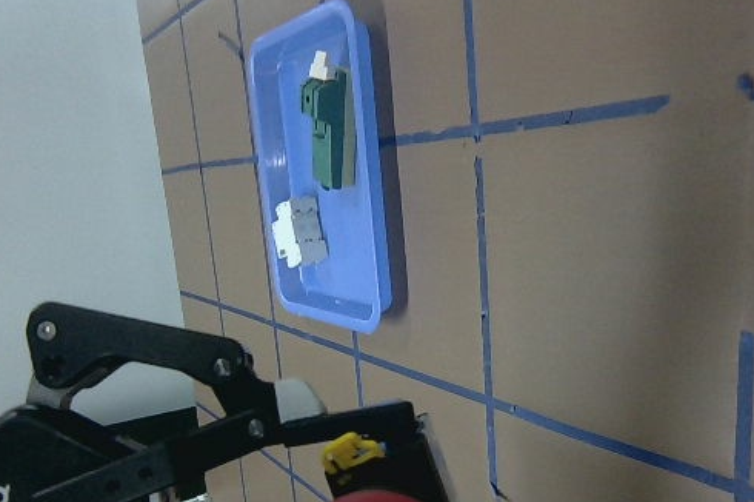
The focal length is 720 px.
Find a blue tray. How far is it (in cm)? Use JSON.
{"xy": [345, 290], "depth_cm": 83.5}
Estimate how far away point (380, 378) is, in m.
0.80
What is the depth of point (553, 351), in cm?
56.3
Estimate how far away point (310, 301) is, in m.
0.89
